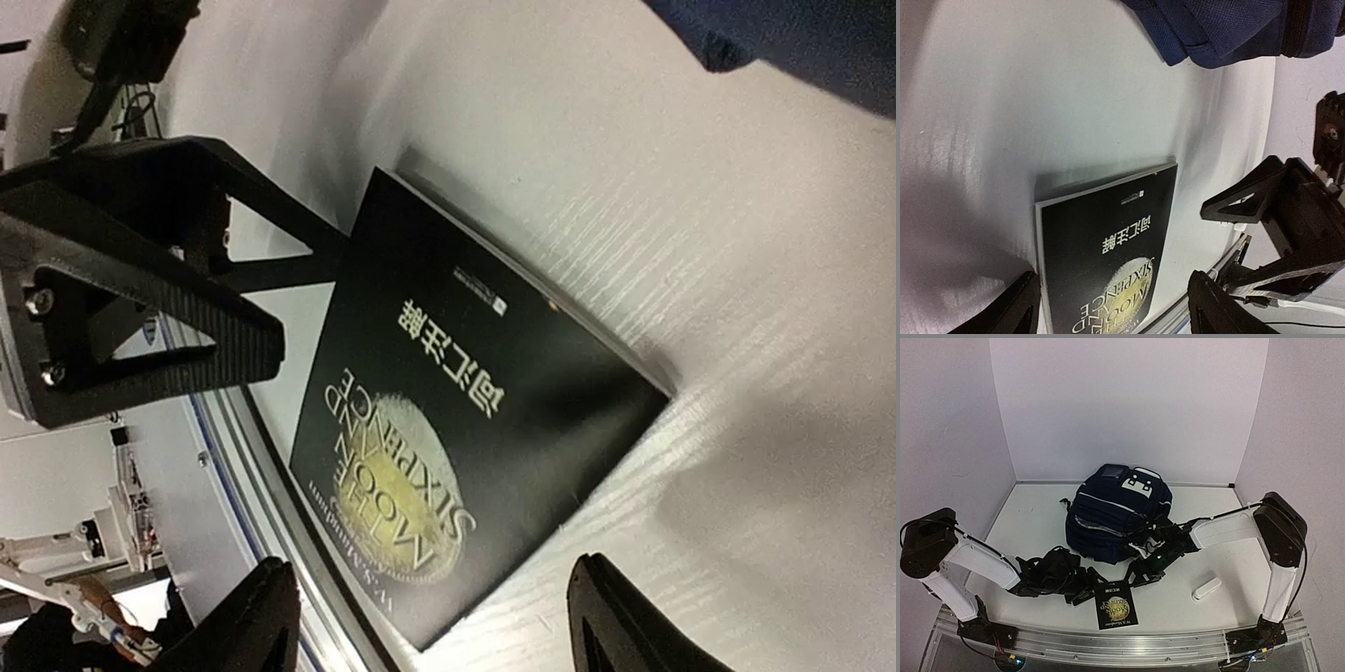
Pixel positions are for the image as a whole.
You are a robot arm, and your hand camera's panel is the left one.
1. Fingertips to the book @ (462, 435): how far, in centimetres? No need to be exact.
5 centimetres
